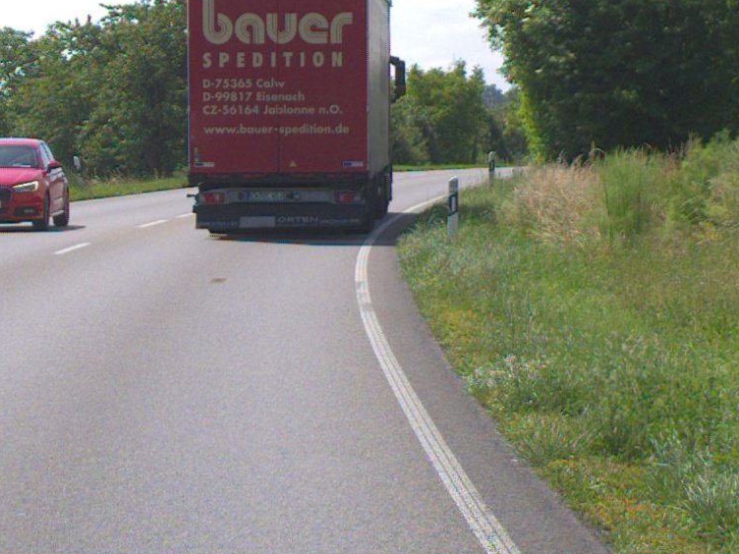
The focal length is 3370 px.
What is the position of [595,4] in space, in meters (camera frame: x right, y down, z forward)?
(4.65, -5.58, 69.67)

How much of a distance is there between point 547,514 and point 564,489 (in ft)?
2.87

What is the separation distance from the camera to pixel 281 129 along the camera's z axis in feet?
153

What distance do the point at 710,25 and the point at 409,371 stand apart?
4690 centimetres

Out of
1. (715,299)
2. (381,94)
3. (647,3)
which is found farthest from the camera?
(647,3)

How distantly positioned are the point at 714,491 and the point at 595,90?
55.7 meters

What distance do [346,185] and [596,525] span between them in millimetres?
36771

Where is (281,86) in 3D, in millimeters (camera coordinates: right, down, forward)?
(-1214, -2609, 46471)

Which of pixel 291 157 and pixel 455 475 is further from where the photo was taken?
pixel 291 157

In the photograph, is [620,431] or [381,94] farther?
[381,94]

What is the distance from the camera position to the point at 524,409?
1840 centimetres

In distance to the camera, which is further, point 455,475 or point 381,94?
point 381,94

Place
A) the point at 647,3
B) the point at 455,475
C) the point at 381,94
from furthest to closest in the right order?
1. the point at 647,3
2. the point at 381,94
3. the point at 455,475

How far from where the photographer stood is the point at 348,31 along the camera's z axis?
46405 mm

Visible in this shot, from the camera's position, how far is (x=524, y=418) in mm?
18042

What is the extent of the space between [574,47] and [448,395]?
50029mm

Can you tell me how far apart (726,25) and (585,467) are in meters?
54.0

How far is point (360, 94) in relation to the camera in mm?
46439

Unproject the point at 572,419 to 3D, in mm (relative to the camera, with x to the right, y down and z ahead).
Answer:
(1043, 727, 17423)

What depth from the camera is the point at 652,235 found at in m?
35.7

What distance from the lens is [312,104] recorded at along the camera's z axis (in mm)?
46425

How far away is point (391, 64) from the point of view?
152 ft

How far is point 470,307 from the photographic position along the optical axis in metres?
28.4
